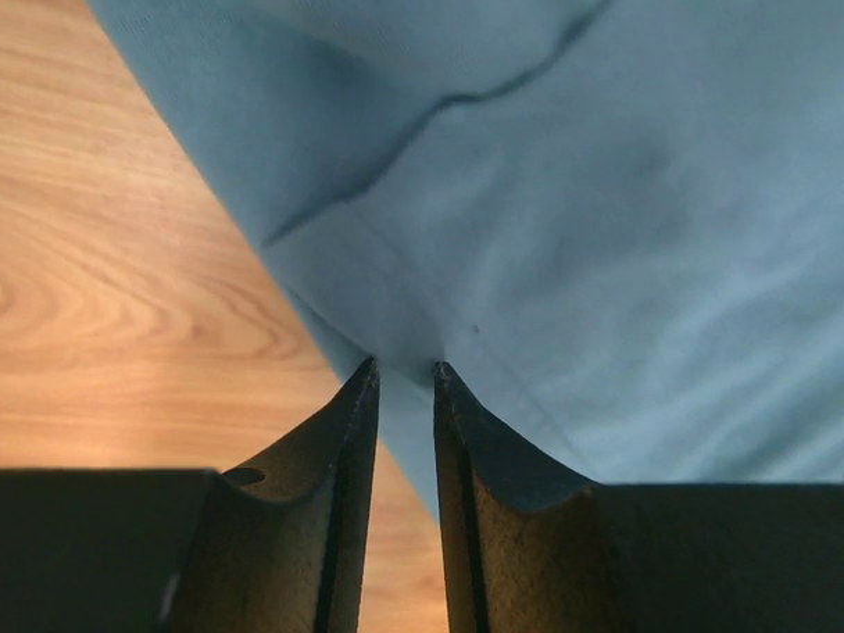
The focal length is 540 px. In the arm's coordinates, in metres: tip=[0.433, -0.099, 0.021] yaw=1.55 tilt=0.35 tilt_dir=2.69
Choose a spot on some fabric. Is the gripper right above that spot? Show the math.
Fabric: at (555, 181)
Going straight down, the gripper lands at: (400, 358)
Error right in the image ≈ 0.039 m
Error up in the image ≈ 0.051 m
Image right, in the arm's axes = (cos(yaw), sin(yaw)) = (cos(1.55), sin(1.55)) = (0.021, 1.000)
Image up, in the arm's axes = (-sin(yaw), cos(yaw)) = (-1.000, 0.021)
Move = error right × image right + error up × image up = 0.039 × (0.021, 1.000) + 0.051 × (-1.000, 0.021) = (-0.050, 0.040) m
New position = tip + move = (0.433, -0.099) + (-0.050, 0.040) = (0.383, -0.059) m
Length of the move = √((-0.050)² + 0.040²) = 0.064 m
Lined up (within 0.02 m)? 0.064 ≥ 0.02, so no
